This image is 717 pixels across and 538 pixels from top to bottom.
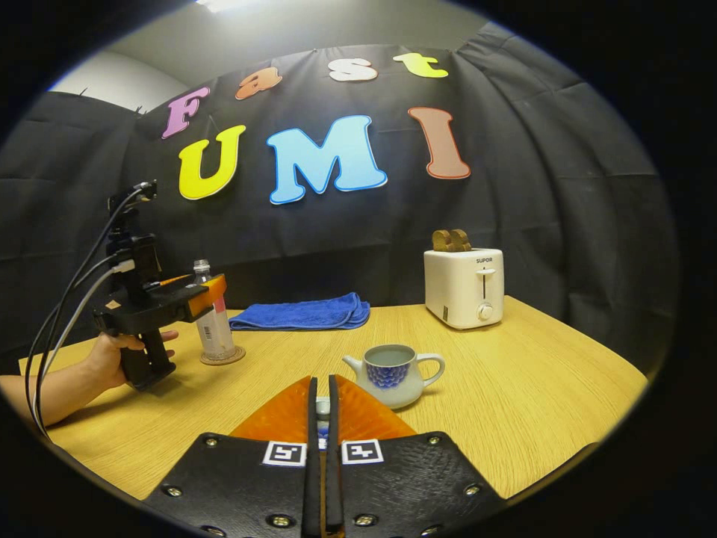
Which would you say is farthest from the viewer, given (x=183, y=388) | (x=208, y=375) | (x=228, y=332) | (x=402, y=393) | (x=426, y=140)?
(x=426, y=140)

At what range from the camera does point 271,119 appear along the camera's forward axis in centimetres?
64.9

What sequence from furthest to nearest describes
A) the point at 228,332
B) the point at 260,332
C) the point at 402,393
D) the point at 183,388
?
1. the point at 260,332
2. the point at 228,332
3. the point at 183,388
4. the point at 402,393

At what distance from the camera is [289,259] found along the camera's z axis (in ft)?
2.21

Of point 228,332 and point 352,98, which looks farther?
point 352,98

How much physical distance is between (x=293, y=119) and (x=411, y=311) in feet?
2.56

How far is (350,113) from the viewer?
63.7 cm

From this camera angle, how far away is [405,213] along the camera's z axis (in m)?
0.65

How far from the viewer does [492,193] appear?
0.63 m

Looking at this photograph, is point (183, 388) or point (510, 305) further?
point (510, 305)

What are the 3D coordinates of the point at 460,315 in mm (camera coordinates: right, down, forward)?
(195, 97, 417)

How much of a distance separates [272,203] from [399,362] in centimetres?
60.6

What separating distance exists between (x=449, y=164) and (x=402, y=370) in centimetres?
67.9

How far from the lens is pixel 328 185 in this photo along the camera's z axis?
25.48 inches

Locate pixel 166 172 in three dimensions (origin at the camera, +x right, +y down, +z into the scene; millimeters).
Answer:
(-742, -452, 650)

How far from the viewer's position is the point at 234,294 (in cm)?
69.8

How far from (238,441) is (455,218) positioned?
28.12 inches

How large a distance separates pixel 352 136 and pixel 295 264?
1.592ft

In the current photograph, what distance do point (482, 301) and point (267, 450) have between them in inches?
17.14

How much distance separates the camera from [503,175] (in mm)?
617

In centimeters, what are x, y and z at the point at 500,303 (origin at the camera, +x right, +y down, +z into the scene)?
(28.0, 7.3, 40.6)

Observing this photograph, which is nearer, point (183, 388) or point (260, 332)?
point (183, 388)

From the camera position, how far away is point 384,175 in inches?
25.19
